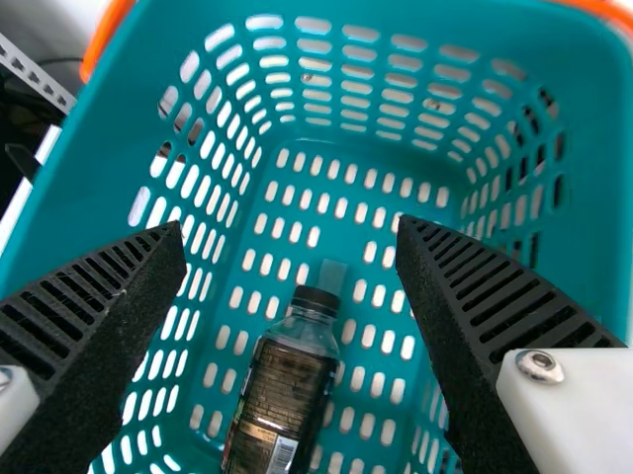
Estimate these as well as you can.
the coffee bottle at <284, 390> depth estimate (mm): 277
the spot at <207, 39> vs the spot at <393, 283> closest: spot at <207, 39>
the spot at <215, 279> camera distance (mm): 352
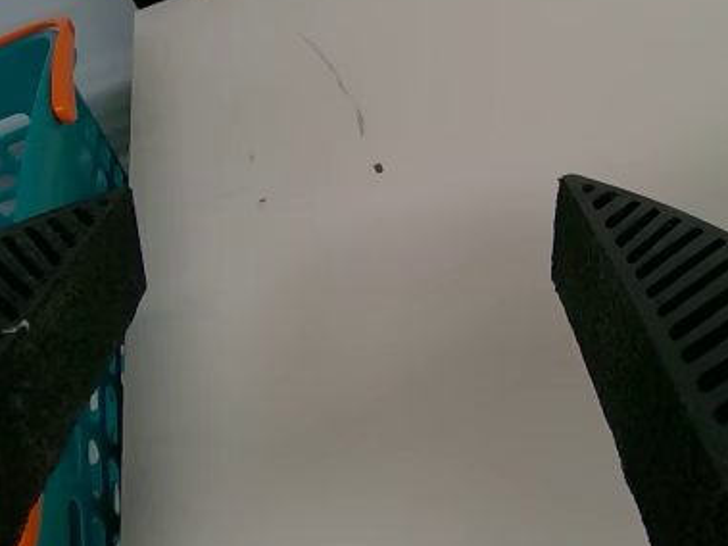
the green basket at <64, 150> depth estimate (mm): 340
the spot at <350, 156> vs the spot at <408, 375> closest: spot at <408, 375>
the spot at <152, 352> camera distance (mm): 328
